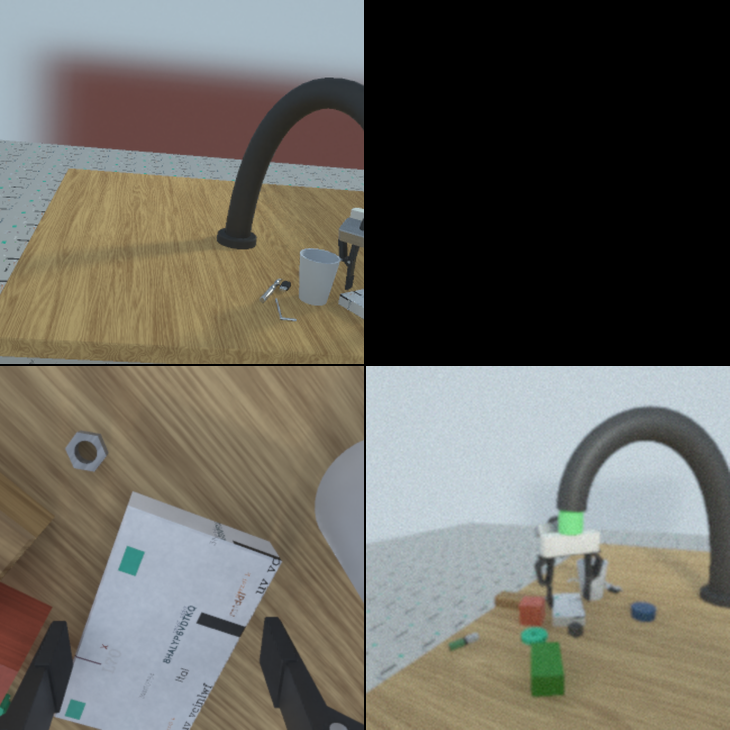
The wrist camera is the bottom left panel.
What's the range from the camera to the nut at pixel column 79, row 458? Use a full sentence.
From the viewpoint of this photo, the nut at pixel column 79, row 458 is 13.9 cm away.
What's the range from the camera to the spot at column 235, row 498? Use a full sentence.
From the viewpoint of this photo, the spot at column 235, row 498 is 15.1 cm away.
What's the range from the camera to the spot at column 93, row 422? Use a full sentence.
From the viewpoint of this photo, the spot at column 93, row 422 is 13.8 cm away.
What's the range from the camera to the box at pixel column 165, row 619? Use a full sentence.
From the viewpoint of this photo, the box at pixel column 165, row 619 is 14.8 cm away.
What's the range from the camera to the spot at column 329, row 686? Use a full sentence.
From the viewpoint of this photo, the spot at column 329, row 686 is 19.1 cm away.
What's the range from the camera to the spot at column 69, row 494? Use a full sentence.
From the viewpoint of this photo, the spot at column 69, row 494 is 14.8 cm away.
